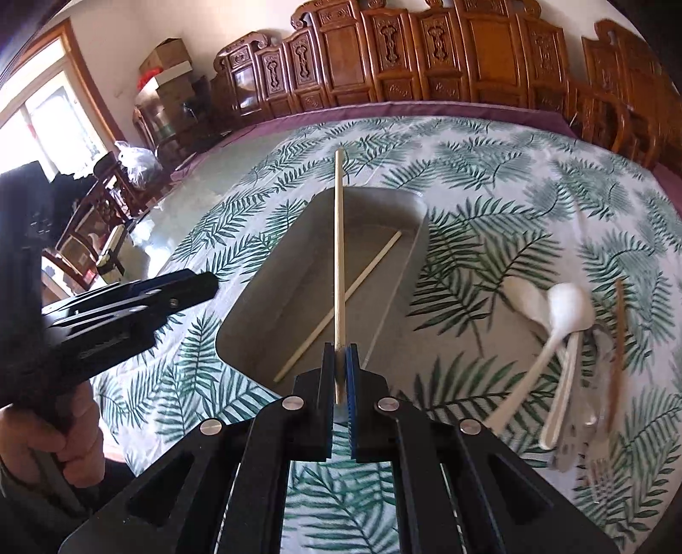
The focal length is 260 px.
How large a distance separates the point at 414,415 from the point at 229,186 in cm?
56.9

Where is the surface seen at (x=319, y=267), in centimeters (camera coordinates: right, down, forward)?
(-2.1, -2.1, 27.7)

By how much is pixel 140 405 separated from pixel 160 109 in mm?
1907

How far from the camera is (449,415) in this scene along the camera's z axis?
158 mm

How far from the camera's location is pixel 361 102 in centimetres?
104.8

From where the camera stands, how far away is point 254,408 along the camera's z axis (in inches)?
7.88

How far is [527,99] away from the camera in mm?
656

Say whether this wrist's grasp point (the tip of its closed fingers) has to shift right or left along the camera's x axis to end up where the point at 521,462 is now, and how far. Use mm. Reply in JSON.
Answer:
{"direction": "right", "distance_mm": 49}

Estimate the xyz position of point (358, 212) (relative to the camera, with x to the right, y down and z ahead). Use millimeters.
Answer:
(21, -83, 280)

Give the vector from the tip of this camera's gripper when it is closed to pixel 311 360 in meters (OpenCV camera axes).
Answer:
(-0.024, 0.025, 0.087)

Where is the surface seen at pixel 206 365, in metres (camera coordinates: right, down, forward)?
(-0.139, 0.081, 0.241)

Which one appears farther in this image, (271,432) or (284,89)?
(284,89)

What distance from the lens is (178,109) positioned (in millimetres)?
1231

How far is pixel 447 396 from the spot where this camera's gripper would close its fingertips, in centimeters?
9.6

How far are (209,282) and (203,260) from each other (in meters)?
0.240

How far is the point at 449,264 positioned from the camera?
0.235 meters

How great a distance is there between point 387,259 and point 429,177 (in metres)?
0.167

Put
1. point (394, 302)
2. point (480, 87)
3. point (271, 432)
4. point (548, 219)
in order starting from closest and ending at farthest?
point (271, 432)
point (394, 302)
point (548, 219)
point (480, 87)

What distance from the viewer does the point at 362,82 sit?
3.175 feet

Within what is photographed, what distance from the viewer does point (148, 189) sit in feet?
4.266

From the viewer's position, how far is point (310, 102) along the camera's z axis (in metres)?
1.156

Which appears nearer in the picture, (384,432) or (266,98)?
(384,432)

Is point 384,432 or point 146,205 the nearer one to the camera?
point 384,432

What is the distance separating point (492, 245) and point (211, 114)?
1966mm

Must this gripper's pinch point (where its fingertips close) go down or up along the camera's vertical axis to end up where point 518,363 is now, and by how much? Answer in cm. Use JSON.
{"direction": "down", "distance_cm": 2.2}

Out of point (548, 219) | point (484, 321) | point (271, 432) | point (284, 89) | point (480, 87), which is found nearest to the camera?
point (271, 432)

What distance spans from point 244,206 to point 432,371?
390 mm
